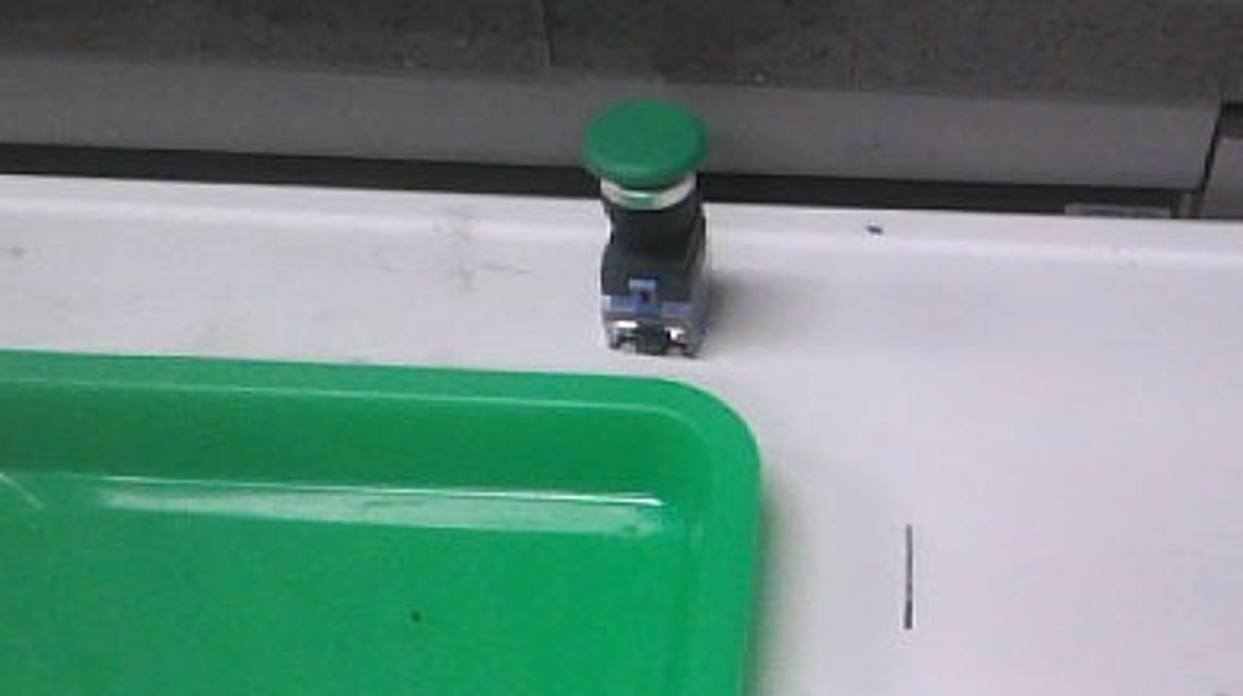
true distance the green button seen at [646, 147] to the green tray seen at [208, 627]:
7.2 inches.
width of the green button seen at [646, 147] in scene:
1.4 inches.
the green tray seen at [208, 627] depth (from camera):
17.0 inches.
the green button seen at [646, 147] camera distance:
18.3 inches.
